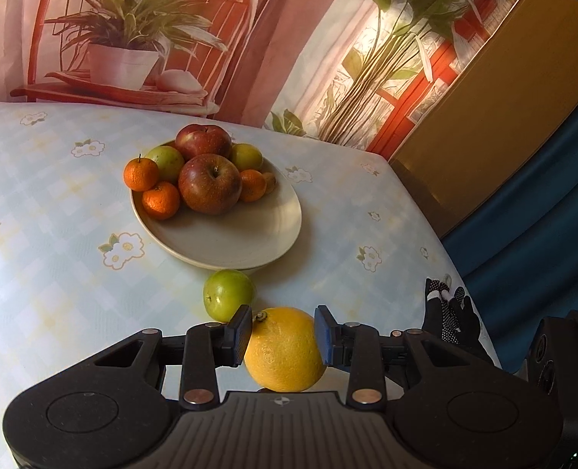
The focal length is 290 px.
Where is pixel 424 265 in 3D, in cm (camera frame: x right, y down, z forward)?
(22.9, 5.0, 44.3)

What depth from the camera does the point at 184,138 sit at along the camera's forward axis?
29.3 cm

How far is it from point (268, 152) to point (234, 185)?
0.185 meters

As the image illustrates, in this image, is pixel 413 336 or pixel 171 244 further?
pixel 171 244

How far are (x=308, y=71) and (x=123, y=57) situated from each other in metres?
0.366

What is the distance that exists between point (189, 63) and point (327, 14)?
272mm

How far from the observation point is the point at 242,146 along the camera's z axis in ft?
1.113

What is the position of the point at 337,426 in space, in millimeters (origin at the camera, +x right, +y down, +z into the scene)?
(10, 40, 49)

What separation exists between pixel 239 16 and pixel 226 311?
470 millimetres

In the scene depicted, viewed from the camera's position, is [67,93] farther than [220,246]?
Yes

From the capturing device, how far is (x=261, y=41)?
0.440 meters

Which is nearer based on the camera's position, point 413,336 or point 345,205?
point 413,336

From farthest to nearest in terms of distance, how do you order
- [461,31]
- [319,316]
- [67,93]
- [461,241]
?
[461,241] > [461,31] > [67,93] > [319,316]

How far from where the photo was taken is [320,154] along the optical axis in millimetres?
511

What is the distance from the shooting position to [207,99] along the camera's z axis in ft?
1.680

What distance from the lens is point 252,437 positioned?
0.150ft

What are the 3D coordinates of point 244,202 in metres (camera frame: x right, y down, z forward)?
(-0.054, -0.039, 0.342)

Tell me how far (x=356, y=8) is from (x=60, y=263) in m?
0.606

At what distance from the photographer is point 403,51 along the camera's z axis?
500 millimetres

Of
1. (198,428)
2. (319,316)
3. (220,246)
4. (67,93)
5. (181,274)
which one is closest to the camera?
(198,428)

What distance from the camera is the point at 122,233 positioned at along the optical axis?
0.821 ft

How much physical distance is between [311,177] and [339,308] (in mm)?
222

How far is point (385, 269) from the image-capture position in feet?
1.280
